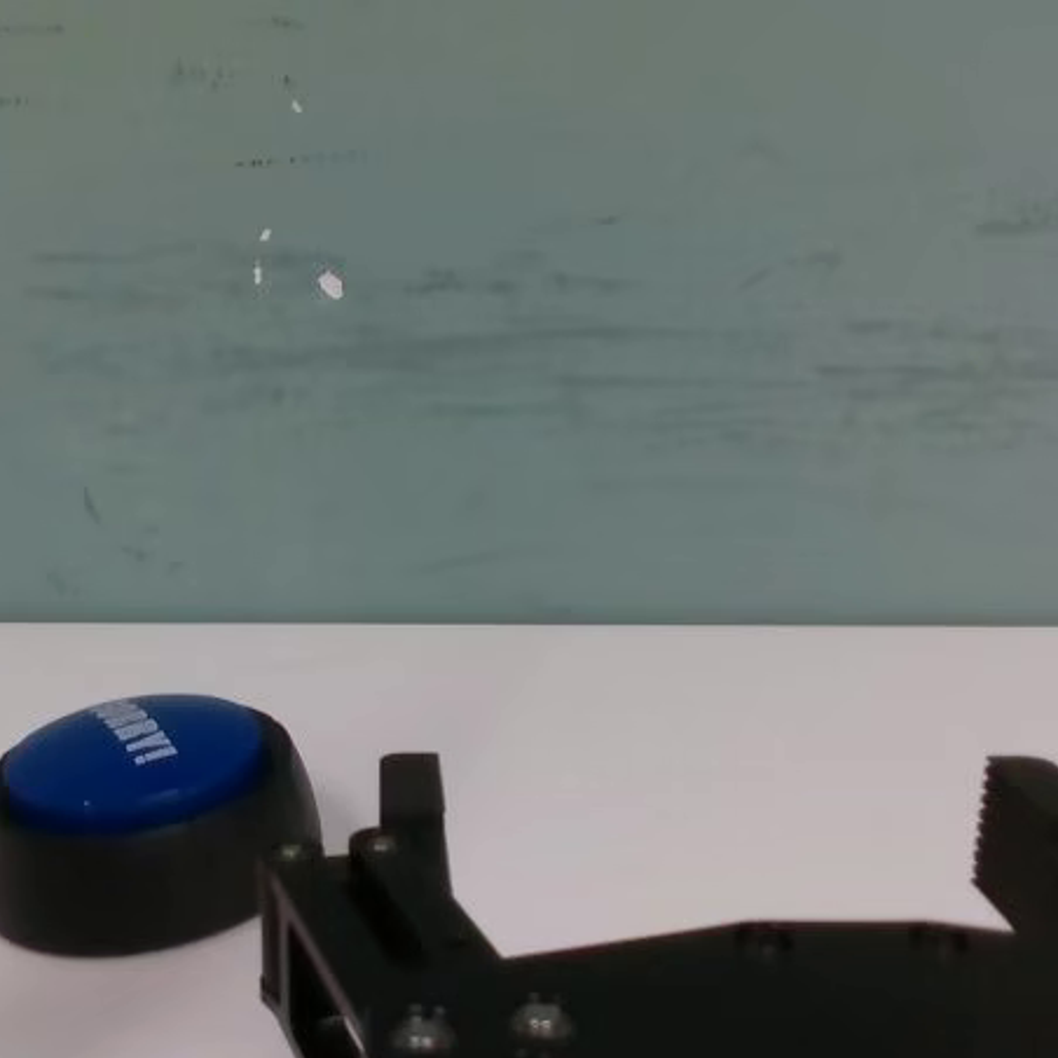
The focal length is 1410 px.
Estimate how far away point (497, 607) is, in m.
0.51
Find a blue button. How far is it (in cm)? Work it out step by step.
Position in the image: (141, 761)
Edge pixels: (8, 788), (261, 740)
Apparent span = √((261 - 8)² + (788 - 740)²) = 258 px
Real span ≈ 6.2 cm
Distance = focal length × real span / apparent span = 1410 × 6.2 / 258 = 33.9 cm
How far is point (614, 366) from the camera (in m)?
0.47
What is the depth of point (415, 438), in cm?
49.6
